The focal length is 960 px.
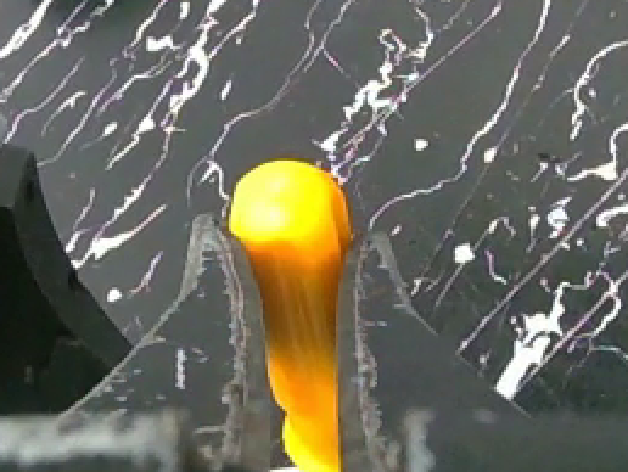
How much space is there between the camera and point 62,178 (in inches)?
16.16

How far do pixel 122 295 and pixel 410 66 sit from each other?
0.440 feet

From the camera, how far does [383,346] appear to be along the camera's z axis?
101mm

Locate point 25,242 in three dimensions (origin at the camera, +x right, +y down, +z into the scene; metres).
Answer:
(-0.066, 0.001, 0.221)

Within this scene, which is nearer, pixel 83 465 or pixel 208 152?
pixel 83 465

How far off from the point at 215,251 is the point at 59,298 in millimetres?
122

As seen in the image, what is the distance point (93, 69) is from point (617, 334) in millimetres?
285

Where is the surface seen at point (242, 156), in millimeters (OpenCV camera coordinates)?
(-27, -31, 363)

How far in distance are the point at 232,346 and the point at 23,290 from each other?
0.467 feet

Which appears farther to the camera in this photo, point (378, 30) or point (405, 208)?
point (378, 30)

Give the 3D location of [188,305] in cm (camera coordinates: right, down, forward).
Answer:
(-1.4, 0.8, 11.2)

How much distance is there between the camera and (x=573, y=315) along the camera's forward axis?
262 millimetres

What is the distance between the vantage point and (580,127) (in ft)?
0.96

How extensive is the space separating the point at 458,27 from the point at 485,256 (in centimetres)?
10.0

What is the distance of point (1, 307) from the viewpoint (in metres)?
0.23

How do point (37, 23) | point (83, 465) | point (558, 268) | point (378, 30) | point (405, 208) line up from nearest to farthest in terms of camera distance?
point (83, 465) < point (558, 268) < point (405, 208) < point (378, 30) < point (37, 23)

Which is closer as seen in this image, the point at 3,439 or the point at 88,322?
the point at 3,439

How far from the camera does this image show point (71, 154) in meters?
0.42

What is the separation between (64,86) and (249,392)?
0.38 meters

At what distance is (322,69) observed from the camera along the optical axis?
0.37m

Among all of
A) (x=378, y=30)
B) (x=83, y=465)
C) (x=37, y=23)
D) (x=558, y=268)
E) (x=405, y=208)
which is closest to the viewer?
(x=83, y=465)

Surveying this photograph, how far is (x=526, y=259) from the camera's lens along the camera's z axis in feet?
0.92

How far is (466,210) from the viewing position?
298 millimetres
